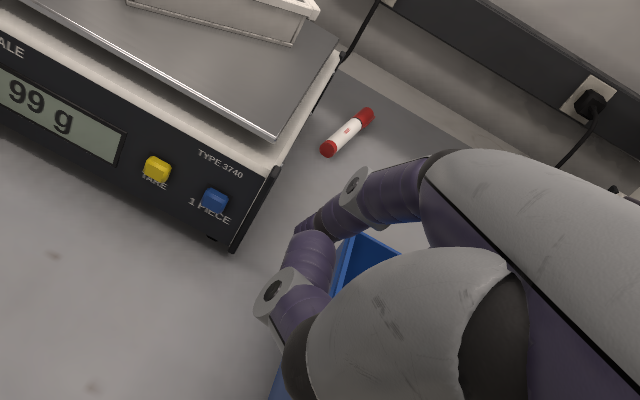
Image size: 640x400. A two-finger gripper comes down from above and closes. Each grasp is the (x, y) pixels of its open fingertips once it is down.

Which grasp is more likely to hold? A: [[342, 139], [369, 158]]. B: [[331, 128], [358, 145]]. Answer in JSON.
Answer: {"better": "B", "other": "finger_hits_object"}

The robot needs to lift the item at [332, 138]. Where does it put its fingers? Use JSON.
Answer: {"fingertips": [[335, 124], [360, 143]]}

